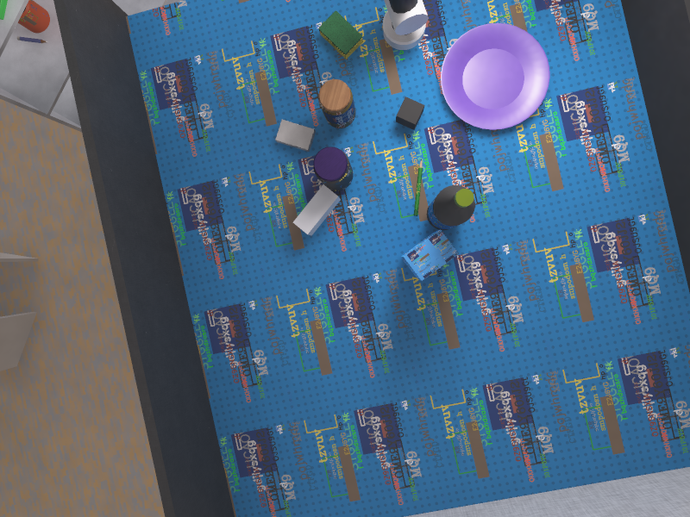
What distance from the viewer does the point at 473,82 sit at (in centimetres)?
108.0

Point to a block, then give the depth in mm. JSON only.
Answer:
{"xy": [410, 113], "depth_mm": 1050}

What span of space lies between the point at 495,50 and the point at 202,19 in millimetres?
695

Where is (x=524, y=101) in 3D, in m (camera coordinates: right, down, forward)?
(0.403, -0.353, 1.064)

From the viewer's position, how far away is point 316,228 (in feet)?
3.651

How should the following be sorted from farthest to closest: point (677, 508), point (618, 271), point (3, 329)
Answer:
point (3, 329) > point (618, 271) > point (677, 508)

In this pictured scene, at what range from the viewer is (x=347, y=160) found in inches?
38.47

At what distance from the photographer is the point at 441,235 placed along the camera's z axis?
3.061 ft

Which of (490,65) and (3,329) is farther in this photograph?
(3,329)

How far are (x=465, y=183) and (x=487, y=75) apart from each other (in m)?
0.248

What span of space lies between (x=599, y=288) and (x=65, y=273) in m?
2.155

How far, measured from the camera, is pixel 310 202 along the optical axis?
1059mm

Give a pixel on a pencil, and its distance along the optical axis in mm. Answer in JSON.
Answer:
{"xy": [418, 189], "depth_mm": 1087}

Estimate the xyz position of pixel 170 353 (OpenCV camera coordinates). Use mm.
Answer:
(-370, 202, 1005)

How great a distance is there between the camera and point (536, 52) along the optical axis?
1056mm

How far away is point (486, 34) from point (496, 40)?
0.089 feet

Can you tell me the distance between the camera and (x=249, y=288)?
3.713ft

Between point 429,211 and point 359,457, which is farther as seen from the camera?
point 359,457

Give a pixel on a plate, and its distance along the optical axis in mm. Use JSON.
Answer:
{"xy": [495, 76], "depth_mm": 1076}

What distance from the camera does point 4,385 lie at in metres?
2.201
